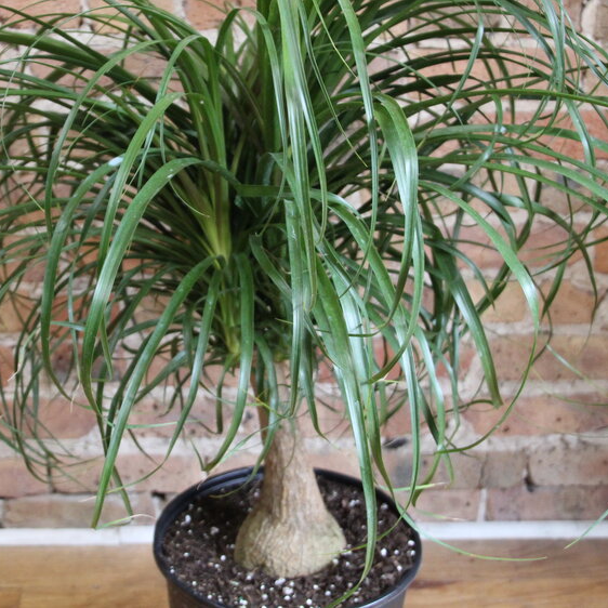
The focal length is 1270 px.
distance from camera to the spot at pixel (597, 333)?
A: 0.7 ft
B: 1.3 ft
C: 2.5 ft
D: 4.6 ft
D
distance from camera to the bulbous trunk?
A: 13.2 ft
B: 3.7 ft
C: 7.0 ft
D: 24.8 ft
B
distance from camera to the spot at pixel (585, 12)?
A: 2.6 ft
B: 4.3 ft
B
